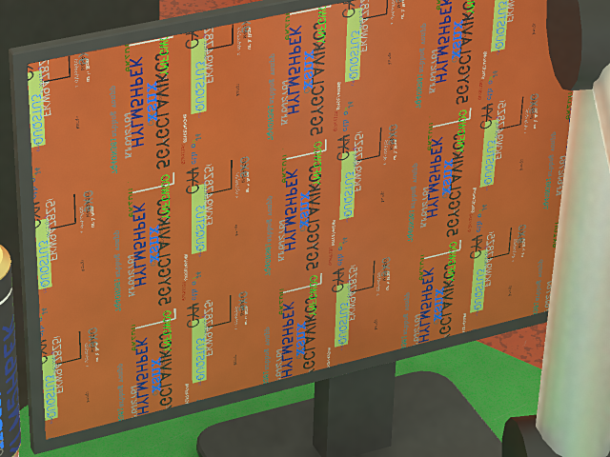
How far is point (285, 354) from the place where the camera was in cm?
163.9

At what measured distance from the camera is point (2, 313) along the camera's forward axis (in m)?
1.244

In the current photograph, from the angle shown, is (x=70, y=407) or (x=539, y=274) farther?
(x=539, y=274)

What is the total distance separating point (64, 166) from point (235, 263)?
0.534 feet

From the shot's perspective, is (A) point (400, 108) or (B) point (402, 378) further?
(B) point (402, 378)

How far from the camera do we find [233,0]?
163.58 inches

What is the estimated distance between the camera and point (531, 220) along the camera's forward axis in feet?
5.483

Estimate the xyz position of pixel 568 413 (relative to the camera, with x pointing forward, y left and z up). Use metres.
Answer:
(1.479, -0.171, -0.121)

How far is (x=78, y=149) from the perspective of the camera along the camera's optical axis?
1.468 m

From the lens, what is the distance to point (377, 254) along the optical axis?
1625 millimetres

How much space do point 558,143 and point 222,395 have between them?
11.93 inches

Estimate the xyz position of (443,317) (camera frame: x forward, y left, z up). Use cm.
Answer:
(168.6, -10.3, -6.6)

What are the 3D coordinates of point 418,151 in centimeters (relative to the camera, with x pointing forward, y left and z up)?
(159.1, -8.0, 5.4)

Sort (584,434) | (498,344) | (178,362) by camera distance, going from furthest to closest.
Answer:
(498,344) → (178,362) → (584,434)

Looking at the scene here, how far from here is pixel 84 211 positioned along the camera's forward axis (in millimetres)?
1497

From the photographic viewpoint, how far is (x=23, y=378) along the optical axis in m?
1.976

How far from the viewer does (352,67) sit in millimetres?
1527

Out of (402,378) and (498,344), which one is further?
(498,344)

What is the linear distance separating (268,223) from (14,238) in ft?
1.284

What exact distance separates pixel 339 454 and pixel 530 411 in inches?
6.76

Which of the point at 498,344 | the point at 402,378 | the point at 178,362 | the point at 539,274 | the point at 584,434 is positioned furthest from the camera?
the point at 498,344

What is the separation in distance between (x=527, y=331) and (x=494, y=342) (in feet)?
0.189

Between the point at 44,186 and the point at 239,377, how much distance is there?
242 mm
